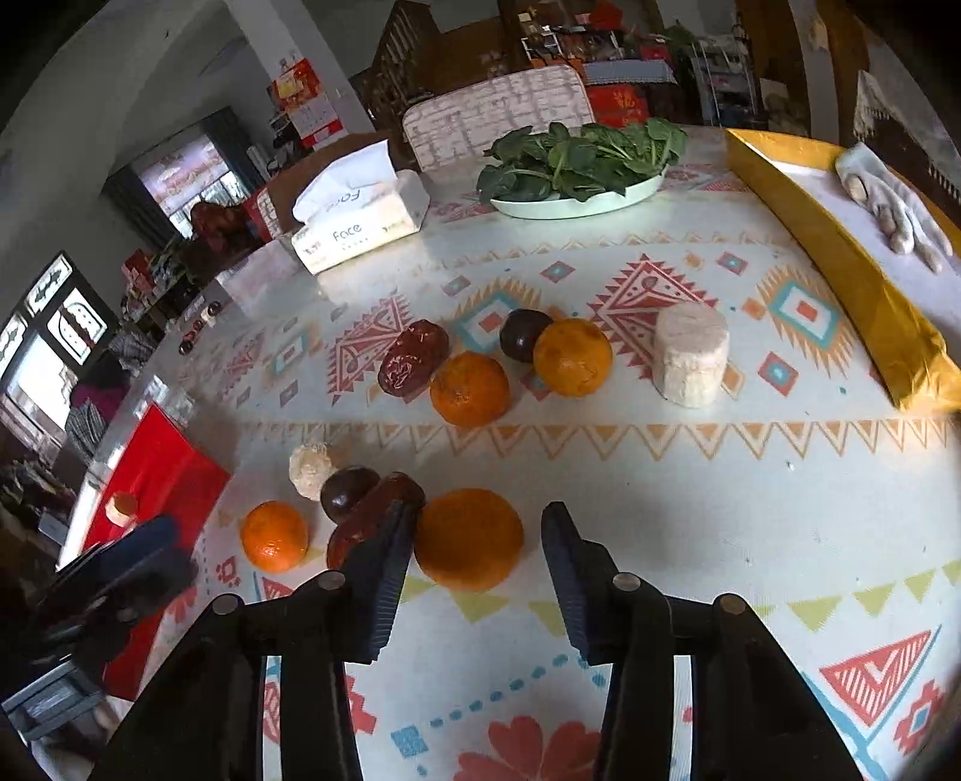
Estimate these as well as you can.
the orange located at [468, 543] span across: 4 cm
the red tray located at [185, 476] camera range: 19 cm
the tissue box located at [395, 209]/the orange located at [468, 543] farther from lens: The tissue box
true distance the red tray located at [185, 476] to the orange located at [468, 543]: 21 cm
